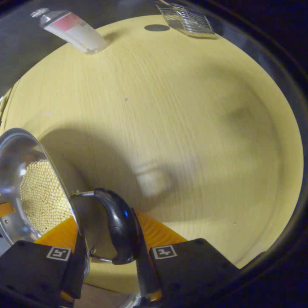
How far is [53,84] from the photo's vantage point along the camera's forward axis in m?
0.206

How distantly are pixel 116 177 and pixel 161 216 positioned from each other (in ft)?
0.261

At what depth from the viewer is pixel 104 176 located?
16.5 centimetres

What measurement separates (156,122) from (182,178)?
3.07 inches

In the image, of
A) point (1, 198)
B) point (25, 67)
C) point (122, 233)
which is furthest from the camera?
point (25, 67)

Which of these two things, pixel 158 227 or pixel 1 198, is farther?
pixel 1 198

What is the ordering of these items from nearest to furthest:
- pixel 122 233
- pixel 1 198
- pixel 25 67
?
pixel 122 233 < pixel 1 198 < pixel 25 67

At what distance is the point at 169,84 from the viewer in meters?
0.163

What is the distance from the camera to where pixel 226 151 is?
144 mm

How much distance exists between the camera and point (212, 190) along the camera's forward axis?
0.143 m

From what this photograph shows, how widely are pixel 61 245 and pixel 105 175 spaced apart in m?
0.115

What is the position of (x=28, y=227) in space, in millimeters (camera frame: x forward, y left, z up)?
(160, 252, -190)

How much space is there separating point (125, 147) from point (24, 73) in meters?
0.550

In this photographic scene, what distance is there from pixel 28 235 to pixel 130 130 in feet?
1.062

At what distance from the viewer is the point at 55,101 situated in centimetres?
19.7

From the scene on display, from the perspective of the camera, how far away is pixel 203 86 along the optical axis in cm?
15.5

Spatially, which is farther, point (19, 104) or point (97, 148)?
point (19, 104)

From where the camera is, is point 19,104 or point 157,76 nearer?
point 157,76

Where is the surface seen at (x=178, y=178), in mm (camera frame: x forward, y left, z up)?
(151, -29, -30)

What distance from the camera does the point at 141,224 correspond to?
10.8 centimetres

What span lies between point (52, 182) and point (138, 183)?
144 millimetres

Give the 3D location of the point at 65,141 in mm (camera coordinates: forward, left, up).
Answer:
(182, 136, 24)

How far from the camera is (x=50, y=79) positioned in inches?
8.31
